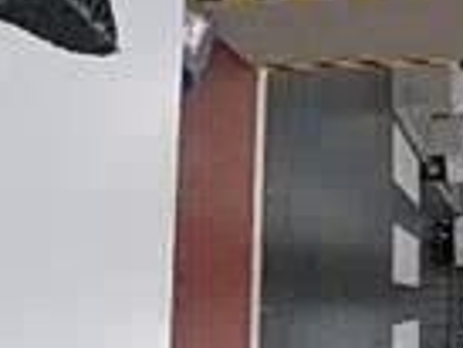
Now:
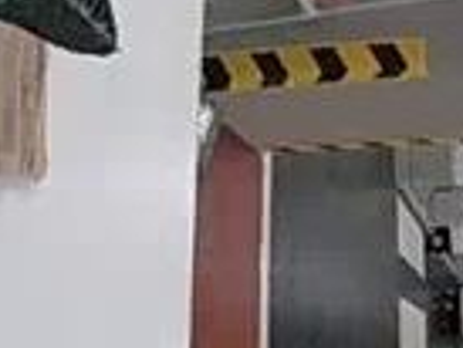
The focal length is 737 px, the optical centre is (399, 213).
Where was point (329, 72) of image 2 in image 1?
out of view
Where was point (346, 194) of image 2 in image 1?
[342, 117]
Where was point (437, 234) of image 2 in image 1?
[433, 163]
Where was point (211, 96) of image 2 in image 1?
[204, 5]
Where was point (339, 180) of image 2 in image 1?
[335, 103]
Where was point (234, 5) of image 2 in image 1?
out of view
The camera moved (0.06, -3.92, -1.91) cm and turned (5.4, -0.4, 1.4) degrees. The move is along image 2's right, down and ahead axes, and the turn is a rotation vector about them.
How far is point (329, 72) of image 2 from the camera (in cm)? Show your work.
In image 1: out of view, so can't triangulate
Depth ≈ 228.6 cm
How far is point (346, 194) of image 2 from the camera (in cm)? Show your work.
In image 1: (342, 117)
Lens distortion: small
Without the rotation = (342, 117) rotated by (-5.4, 0.4, -1.4) degrees = (346, 188)
Parallax in y = 188 - 194 = -6 px, too small to triangulate
Depth ≈ 484.9 cm
